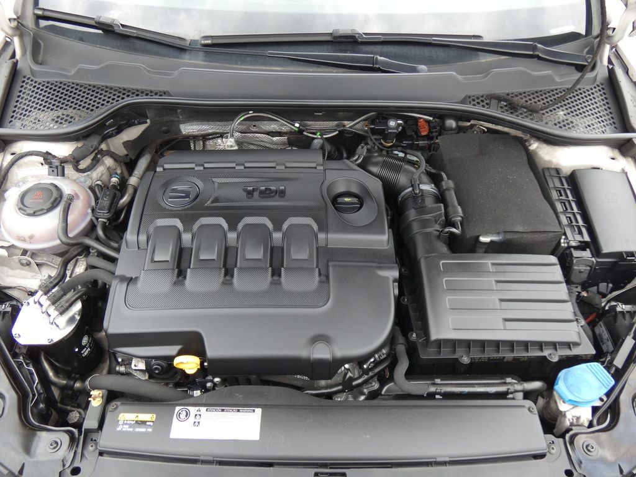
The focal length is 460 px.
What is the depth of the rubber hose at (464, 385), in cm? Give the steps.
Opposite edges: (392, 334), (543, 390)
True size: about 30.5 cm
Apparent size = sqrt((543 - 392)^2 + (390 - 334)^2) = 161 px
Distance from the camera = focal length * true size / apparent size = 460 * 30.5 / 161 = 87.1 cm
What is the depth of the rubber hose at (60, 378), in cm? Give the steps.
Opposite edges: (39, 357), (85, 390)
True size: about 11.4 cm
Apparent size = sqrt((85 - 39)^2 + (390 - 357)^2) = 57 px
Distance from the camera = focal length * true size / apparent size = 460 * 11.4 / 57 = 92.0 cm
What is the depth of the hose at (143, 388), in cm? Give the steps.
Opposite edges: (88, 379), (189, 396)
True size: about 19.4 cm
Apparent size = sqrt((189 - 88)^2 + (396 - 379)^2) = 102 px
Distance from the camera = focal length * true size / apparent size = 460 * 19.4 / 102 = 87.5 cm
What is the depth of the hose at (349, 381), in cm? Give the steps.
Opposite edges: (304, 392), (392, 358)
True size: about 18.3 cm
Apparent size = sqrt((392 - 304)^2 + (392 - 358)^2) = 94 px
Distance from the camera = focal length * true size / apparent size = 460 * 18.3 / 94 = 89.6 cm
